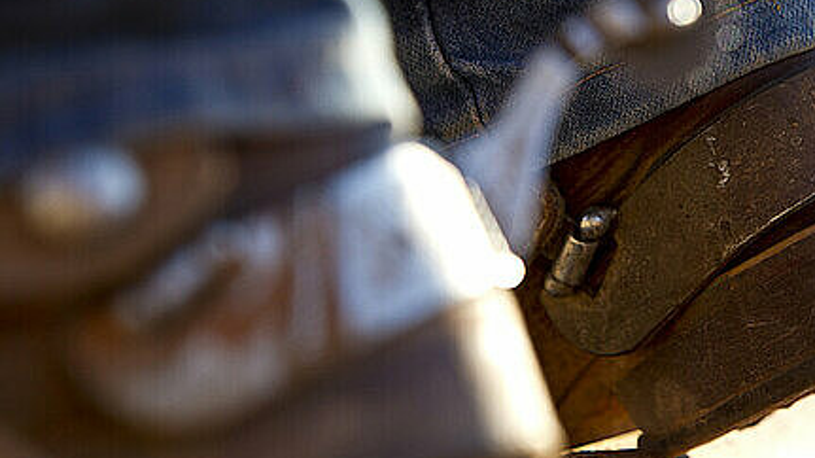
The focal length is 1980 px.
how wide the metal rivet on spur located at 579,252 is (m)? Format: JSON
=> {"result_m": 0.007}
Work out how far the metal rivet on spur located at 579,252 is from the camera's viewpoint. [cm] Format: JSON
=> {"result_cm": 39.1}
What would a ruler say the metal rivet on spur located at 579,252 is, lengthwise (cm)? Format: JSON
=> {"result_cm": 2.0}
